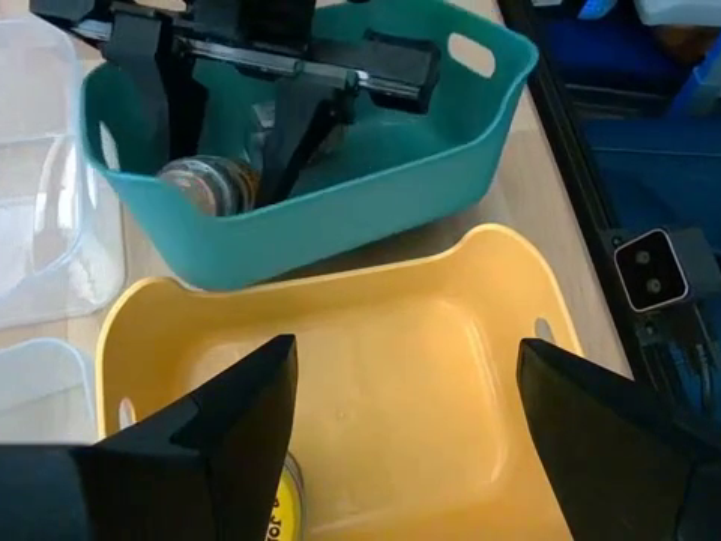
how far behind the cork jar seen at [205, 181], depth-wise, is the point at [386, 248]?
Around 4.4 in
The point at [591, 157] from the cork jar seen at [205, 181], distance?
Around 11.3 in
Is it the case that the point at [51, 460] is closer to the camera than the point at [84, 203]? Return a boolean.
True
